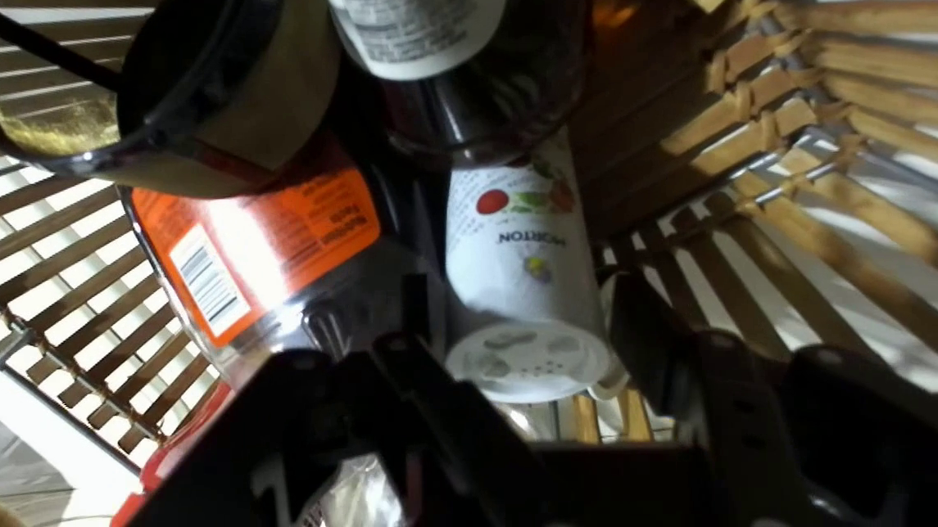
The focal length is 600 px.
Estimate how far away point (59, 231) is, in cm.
27.0
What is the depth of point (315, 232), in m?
0.175
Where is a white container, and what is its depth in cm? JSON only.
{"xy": [528, 345], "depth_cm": 14.7}
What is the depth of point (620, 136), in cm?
21.1
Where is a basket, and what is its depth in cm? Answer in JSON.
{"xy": [754, 141], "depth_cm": 19.7}
